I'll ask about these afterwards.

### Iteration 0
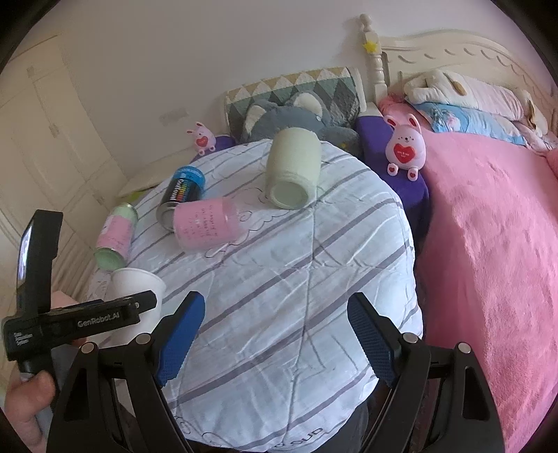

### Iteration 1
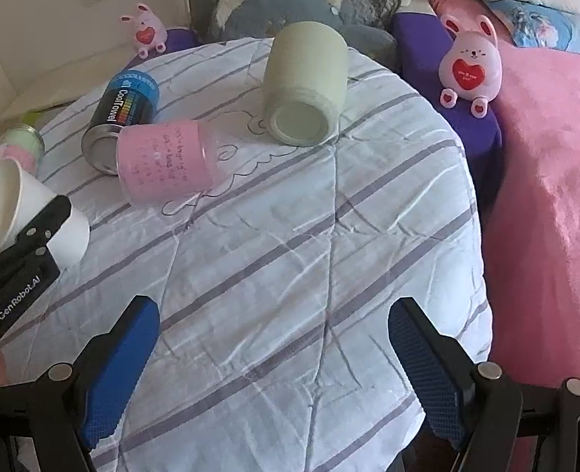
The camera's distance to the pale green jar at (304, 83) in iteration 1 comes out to 9.6 inches.
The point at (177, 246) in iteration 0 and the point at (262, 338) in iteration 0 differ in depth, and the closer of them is the point at (262, 338) in iteration 0.
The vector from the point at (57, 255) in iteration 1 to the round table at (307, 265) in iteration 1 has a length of 7.1 inches.
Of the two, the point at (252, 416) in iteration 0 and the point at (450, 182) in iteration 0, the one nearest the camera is the point at (252, 416) in iteration 0.
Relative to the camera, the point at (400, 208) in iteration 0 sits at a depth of 9.7 inches.
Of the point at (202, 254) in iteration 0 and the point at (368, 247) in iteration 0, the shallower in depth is the point at (368, 247) in iteration 0.
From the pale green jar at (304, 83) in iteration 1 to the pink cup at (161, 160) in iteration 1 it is 4.8 inches.
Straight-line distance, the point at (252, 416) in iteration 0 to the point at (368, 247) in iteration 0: 7.5 inches.
